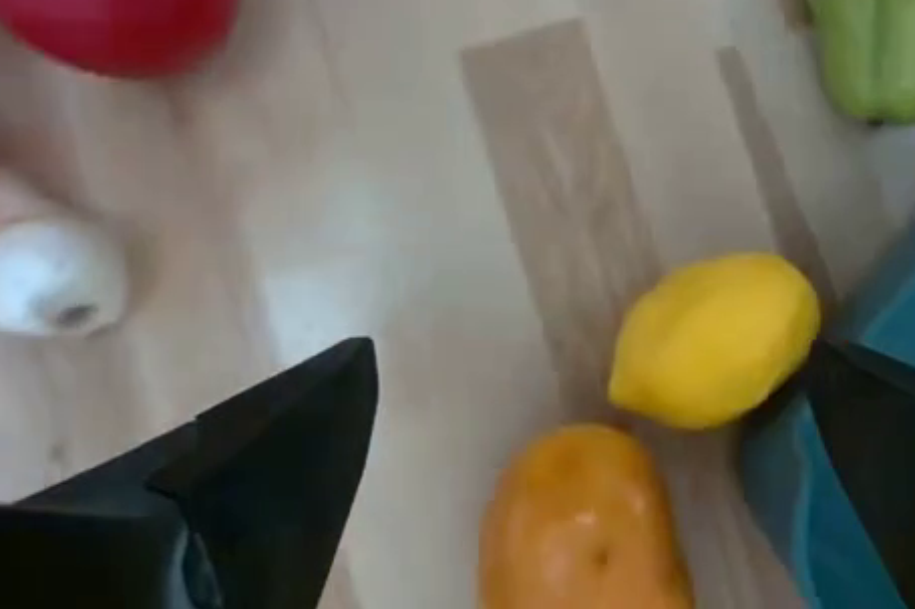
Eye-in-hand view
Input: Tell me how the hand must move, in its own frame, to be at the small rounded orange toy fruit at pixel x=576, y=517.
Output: right by 0.1 centimeters, down by 6.8 centimeters, forward by 4.3 centimeters
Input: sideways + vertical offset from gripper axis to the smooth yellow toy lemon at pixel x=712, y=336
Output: right by 4.1 centimeters, down by 2.9 centimeters
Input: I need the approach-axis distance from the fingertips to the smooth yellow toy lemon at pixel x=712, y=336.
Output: 7.2 centimeters
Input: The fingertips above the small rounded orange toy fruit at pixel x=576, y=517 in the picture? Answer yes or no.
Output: yes
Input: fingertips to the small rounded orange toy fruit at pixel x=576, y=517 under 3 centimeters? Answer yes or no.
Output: no
